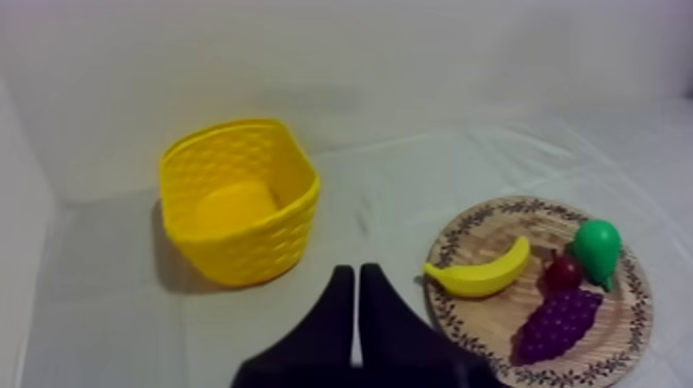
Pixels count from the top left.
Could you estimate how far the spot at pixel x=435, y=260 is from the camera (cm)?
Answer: 50.3
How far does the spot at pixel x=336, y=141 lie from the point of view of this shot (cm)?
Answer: 71.2
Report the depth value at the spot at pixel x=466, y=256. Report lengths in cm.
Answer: 50.9
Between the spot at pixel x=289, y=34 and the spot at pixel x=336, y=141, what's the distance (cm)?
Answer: 21.5
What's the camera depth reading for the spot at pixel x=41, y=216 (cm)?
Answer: 54.8
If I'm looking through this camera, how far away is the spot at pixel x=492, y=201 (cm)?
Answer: 58.3
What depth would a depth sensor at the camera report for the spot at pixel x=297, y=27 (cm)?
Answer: 57.4
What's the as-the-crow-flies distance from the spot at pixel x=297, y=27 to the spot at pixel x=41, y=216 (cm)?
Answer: 54.6
